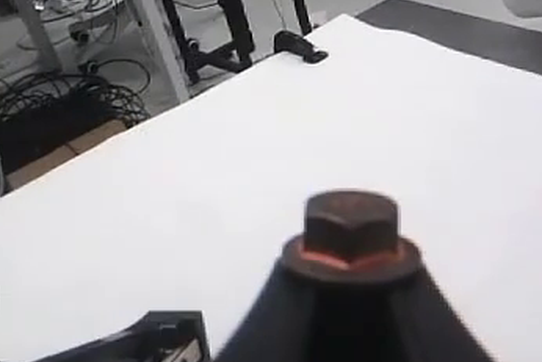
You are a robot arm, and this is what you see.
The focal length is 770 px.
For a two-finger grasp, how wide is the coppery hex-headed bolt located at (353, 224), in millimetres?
Around 13 mm across.

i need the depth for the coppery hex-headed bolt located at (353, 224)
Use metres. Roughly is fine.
0.11 m from the camera.

